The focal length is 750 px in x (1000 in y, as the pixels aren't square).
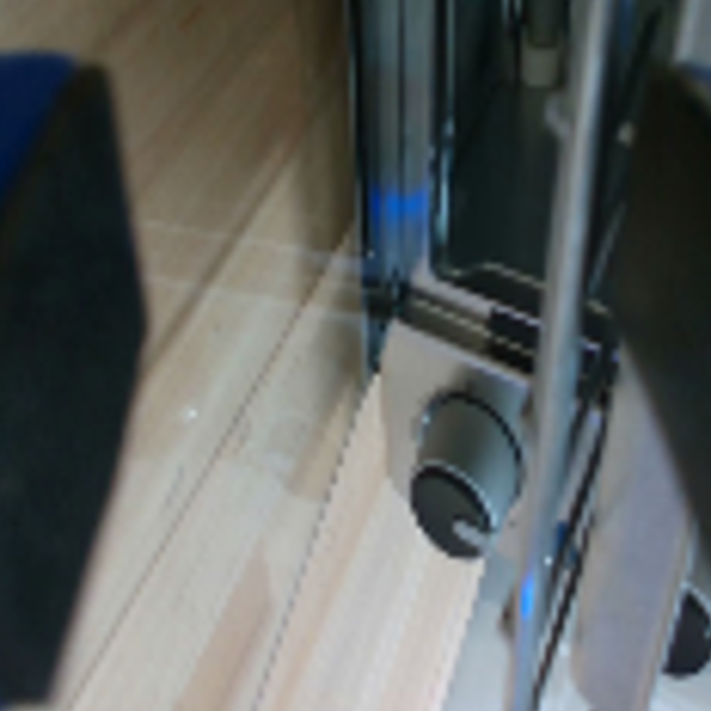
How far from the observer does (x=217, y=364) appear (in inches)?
7.59

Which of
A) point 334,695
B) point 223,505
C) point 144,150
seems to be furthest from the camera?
point 334,695

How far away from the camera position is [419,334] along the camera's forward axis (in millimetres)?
259

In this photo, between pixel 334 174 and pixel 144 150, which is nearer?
pixel 144 150

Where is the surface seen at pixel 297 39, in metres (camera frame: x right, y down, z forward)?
(-0.015, -0.062, 0.200)

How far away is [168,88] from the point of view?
6.06 inches

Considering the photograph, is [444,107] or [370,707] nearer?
[444,107]

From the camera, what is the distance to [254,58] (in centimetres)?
18.2

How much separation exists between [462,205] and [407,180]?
0.03 metres

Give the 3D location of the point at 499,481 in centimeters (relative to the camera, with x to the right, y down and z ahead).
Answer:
(4.8, 3.1, 25.1)

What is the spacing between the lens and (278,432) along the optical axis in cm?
23.3

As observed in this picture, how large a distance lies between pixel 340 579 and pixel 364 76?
0.562 ft

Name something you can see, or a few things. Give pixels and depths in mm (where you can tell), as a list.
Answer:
- round knob (468,468): 247 mm
- thin dark bar (566,248)

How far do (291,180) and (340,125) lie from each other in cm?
3.0

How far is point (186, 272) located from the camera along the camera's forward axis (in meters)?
0.17

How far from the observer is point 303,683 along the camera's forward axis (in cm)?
31.0

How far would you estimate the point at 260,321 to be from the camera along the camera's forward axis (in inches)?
8.24

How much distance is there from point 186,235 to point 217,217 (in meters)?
0.01
